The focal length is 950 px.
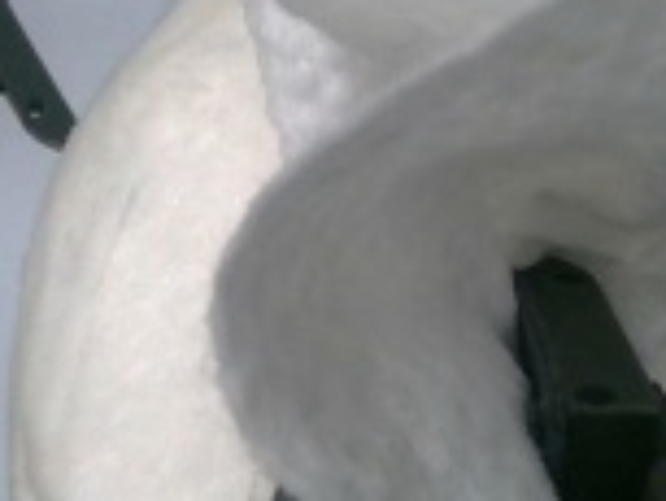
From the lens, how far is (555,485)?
78 mm

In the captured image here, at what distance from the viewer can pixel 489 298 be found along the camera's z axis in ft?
0.304

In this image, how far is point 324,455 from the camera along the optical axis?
2.84 inches

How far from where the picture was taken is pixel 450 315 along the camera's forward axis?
0.278ft

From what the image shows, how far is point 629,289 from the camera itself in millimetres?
118

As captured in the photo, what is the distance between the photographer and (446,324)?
3.30 inches

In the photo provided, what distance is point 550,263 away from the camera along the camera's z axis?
4.28 inches

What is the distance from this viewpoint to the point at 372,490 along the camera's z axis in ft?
0.235

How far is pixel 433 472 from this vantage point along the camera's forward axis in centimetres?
7.5
